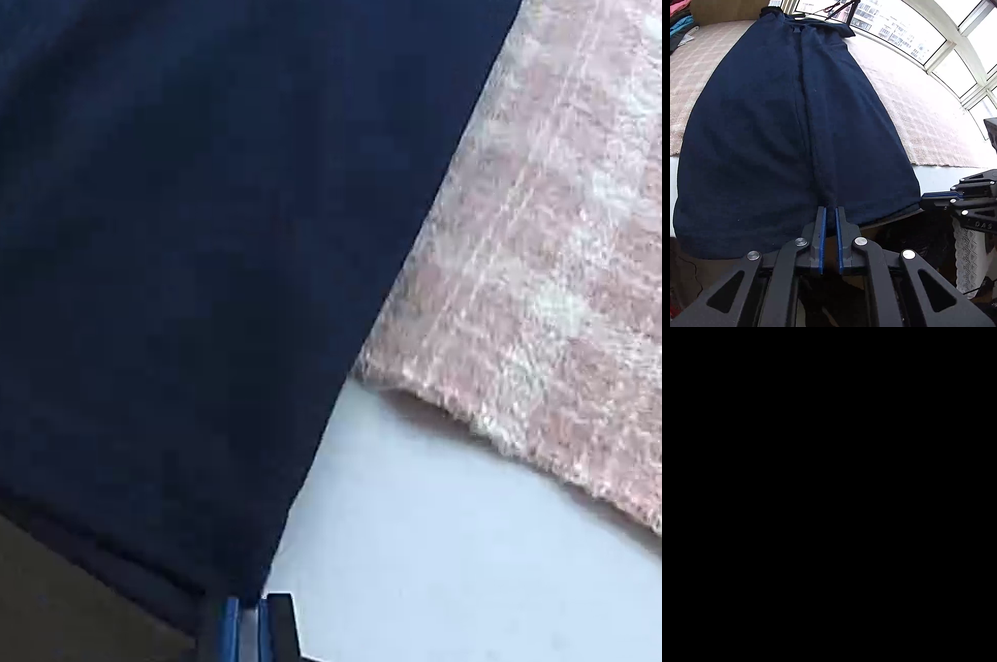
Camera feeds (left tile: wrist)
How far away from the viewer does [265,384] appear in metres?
0.154

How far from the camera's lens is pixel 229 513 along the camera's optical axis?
0.145m

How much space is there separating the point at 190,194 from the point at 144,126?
0.098ft

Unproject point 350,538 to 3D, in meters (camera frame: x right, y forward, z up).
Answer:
(0.005, 0.147, -0.049)

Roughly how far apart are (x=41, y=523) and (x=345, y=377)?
0.285ft

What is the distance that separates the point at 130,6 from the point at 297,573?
0.628 ft

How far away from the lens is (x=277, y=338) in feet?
0.515

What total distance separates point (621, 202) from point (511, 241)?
0.123 ft

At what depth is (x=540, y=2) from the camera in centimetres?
19.9

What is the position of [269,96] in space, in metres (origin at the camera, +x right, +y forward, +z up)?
(-0.016, 0.180, 0.070)

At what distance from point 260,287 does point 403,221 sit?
41mm

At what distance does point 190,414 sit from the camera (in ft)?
0.511

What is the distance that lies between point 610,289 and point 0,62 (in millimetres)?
215

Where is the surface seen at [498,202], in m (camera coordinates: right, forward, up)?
(0.046, 0.170, 0.036)

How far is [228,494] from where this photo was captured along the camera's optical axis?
14.7cm

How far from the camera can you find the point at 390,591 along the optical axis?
142 millimetres

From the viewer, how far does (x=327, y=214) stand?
16.6 cm

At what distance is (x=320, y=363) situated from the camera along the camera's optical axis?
0.504ft
